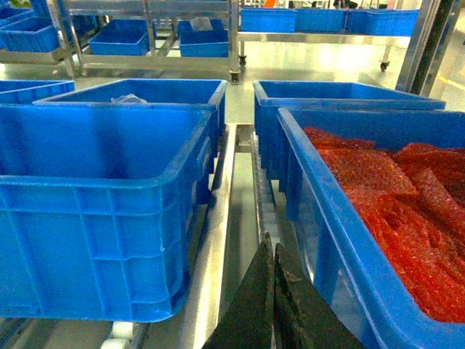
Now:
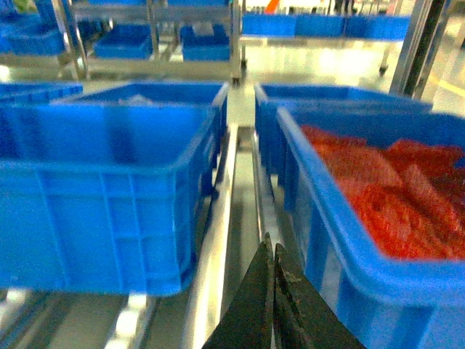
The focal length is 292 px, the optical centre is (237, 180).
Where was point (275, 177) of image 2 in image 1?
[276, 180]
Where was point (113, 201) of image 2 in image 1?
[91, 219]
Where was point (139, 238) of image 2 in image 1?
[122, 261]
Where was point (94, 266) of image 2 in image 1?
[72, 291]
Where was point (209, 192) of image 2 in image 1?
[205, 198]
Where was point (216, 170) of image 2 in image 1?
[213, 174]
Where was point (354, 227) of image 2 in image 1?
[380, 265]
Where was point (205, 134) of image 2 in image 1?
[200, 138]
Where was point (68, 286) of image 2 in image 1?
[44, 313]
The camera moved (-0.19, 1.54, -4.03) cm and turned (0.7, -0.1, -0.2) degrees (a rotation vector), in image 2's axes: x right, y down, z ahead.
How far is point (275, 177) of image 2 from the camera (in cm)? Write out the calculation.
Match in image 1: (276, 180)
Lens distortion: small
Corrected for the turn = (276, 180) rotated by (-0.7, 0.1, 0.2) degrees = (277, 184)
Shift in y = 184 - 177 = 7 px, too small to triangulate
Depth ~ 66.9 cm
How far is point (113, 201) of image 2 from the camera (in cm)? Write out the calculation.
Match in image 1: (91, 219)
Lens distortion: small
Corrected for the turn = (91, 219) rotated by (-0.7, 0.1, 0.2) degrees = (91, 222)
Shift in x = 91 - 113 = -22 px
Pixels from centre = 91 - 237 = -146 px
Depth = (focal length * move right - pixels from centre * move ahead) / shift = (292 * (-0.19) - (-146) * (-4.03)) / (-22) = (-55.48 - 588.38) / (-22) = -643.86 / (-22) = 29.3 cm
